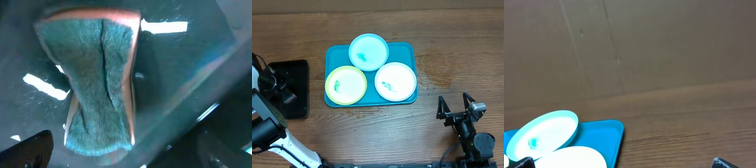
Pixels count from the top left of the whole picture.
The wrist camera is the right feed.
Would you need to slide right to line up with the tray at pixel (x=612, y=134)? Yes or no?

no

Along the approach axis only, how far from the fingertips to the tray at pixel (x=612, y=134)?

~11.6 in

